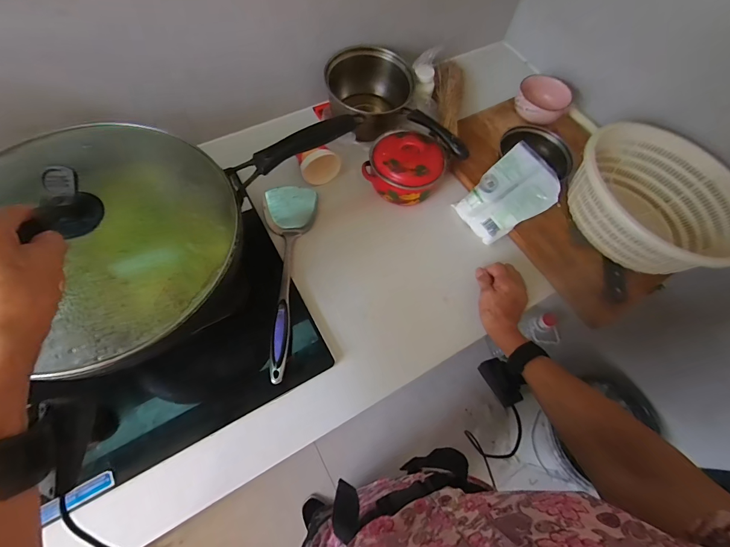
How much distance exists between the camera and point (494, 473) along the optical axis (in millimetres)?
1290

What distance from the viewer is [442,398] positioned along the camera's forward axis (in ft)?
4.512

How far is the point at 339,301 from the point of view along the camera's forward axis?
0.603 m

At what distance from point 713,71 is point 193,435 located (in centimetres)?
89.6

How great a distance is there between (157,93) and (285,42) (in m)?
0.253

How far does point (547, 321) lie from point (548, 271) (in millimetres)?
607

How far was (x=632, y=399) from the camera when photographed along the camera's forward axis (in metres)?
1.101

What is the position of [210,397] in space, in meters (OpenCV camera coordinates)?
(-0.235, 0.189, 0.519)

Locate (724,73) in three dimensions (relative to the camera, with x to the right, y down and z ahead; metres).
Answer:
(0.465, -0.258, 0.440)

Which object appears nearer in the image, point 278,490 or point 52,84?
point 52,84

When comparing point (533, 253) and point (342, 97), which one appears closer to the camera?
point (533, 253)

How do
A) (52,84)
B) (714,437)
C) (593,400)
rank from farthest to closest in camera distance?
1. (714,437)
2. (52,84)
3. (593,400)

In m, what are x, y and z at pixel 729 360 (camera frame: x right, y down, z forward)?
(0.884, 0.211, 0.825)

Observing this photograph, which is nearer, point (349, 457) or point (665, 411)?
point (665, 411)

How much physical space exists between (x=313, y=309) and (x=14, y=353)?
36.1 centimetres

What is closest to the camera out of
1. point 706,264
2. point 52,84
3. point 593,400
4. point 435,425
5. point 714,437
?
point 593,400

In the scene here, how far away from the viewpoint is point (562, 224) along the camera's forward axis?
62.3 cm

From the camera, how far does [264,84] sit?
682 millimetres

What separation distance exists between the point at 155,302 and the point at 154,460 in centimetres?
26.0

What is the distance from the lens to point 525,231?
618mm

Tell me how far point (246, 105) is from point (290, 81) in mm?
104

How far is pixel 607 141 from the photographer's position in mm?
675

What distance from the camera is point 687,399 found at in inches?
39.33
